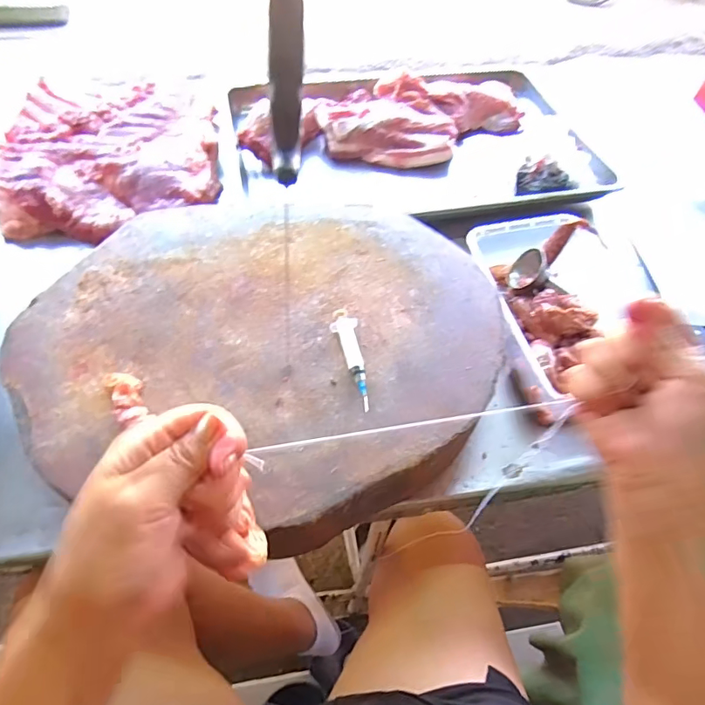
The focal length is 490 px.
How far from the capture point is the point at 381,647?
0.475m

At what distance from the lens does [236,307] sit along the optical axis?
1.619ft

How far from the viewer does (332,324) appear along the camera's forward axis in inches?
18.80

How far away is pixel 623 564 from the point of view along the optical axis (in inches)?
11.87

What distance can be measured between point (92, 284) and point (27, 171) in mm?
295

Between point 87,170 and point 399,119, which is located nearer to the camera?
point 87,170

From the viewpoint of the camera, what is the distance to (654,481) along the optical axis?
0.919 ft

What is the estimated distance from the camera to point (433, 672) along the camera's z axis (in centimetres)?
44.0

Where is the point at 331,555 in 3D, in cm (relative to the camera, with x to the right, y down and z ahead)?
(-4.8, 47.0, 113.5)

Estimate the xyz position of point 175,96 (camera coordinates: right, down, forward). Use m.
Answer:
(-0.279, -0.404, 0.773)

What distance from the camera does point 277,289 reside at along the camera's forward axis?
0.511m

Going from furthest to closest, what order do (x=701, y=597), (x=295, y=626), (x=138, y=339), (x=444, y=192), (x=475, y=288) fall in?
(x=444, y=192) > (x=295, y=626) > (x=475, y=288) > (x=138, y=339) > (x=701, y=597)

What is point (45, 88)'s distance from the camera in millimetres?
777

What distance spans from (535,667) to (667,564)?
0.455 meters

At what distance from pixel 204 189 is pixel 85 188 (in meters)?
0.161

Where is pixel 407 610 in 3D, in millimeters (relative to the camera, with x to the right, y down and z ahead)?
(56, 259, 492)

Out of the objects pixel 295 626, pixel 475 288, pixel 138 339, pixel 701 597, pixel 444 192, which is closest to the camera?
pixel 701 597

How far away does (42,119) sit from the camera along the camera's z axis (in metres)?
0.745

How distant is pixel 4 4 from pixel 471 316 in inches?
46.53

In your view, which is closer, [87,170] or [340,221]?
[340,221]

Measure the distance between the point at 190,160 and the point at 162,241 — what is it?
23.8cm

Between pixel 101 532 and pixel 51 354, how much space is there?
0.284m

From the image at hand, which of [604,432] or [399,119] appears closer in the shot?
[604,432]
